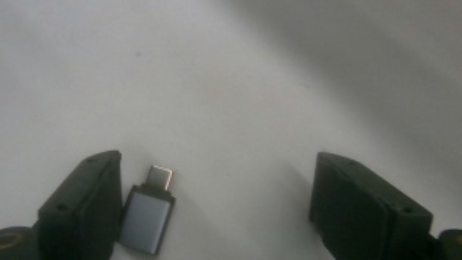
Operator: What depth would a depth sensor at the camera report for the small grey USB adapter? (Unit: millimetres) No need to be exact.
Robot: 102 millimetres
Operator: How much is the width of the small grey USB adapter? (Unit: millimetres) No need to be exact.
Robot: 14 millimetres
Operator: Measure the small grey USB adapter for me, longest side. (Unit: millimetres) No need to be exact.
Robot: 27 millimetres
